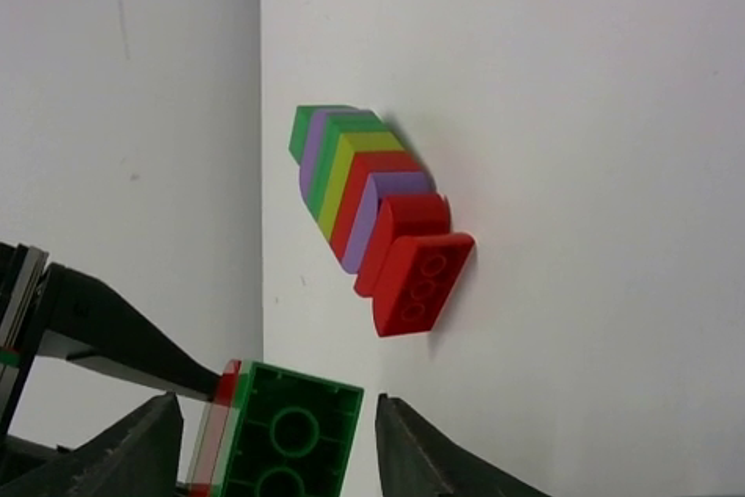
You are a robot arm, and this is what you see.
Q1. If pixels are streamed from the bottom row upward, does the lime-green brick at (303, 113) arrive before the green brick at (292, 422)? Return JSON.
A1. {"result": "no"}

Q2. In top-left-origin pixel coordinates, would checking whether the y of the green brick at (292, 422) exceeds the y of the lime-green brick at (303, 113) return true? Return JSON.
A2. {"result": "yes"}

Q3. A robot must accept the correct claim about distance to the camera. Which does it accept: the green brick at (292, 422) is nearer or the purple brick at (383, 184) is nearer? Return JSON.
A3. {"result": "the green brick is nearer"}

